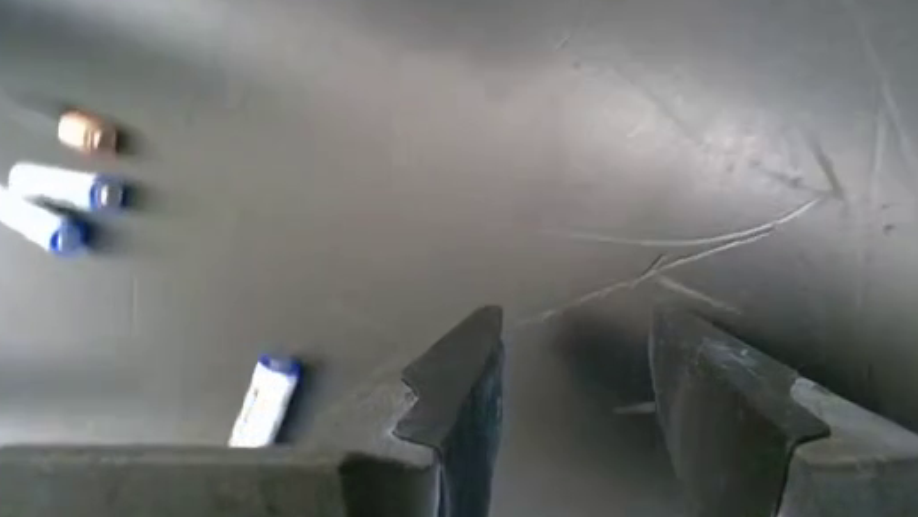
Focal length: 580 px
lateral correction for the white battery at (34, 221):
left
fingertip plane to the white-and-blue battery at (277, 370):
2.7 cm
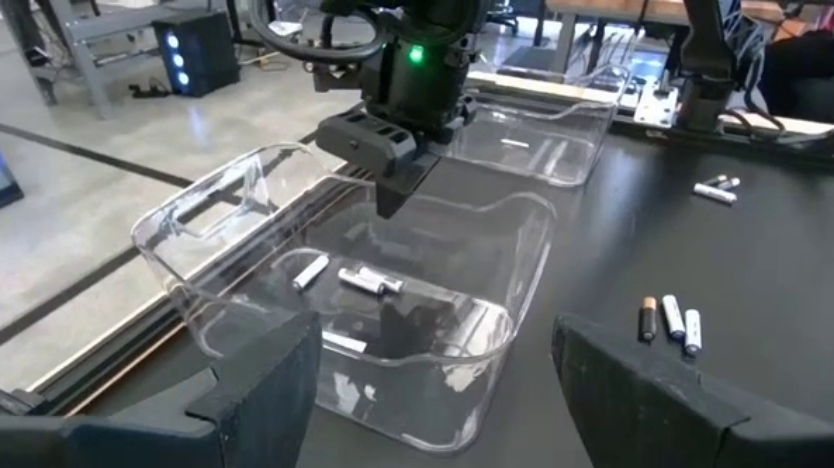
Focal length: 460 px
lateral correction for the white AAA battery at (692, 315):
right
fingertip plane to the white AAA battery at (692, 315):
23.3 cm
